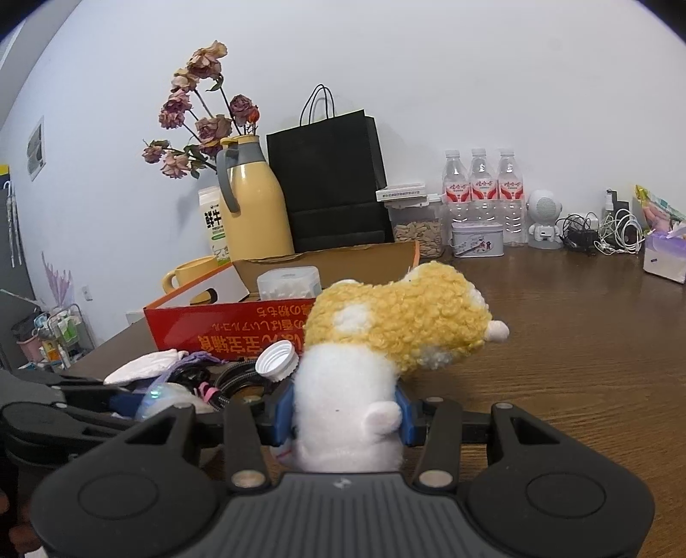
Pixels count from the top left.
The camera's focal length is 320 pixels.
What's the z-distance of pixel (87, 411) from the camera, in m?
0.124 m
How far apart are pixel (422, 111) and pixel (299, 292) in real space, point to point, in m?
0.588 m
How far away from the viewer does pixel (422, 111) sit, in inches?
24.7 in
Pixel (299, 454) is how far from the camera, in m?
0.105 m
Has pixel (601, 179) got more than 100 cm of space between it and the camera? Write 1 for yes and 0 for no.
0
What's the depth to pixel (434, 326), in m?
0.137 m
